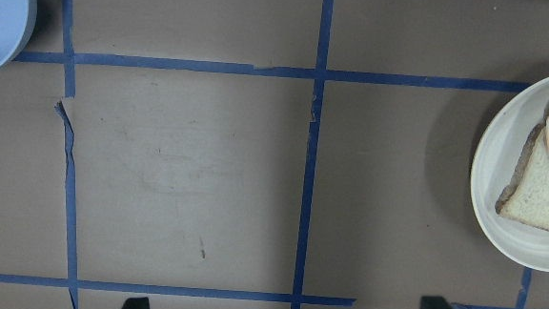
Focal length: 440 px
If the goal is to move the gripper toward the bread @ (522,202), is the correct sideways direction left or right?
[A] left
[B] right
B
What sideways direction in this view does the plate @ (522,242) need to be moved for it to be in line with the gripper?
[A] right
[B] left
B
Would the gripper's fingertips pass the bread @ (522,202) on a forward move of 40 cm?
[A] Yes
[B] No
A
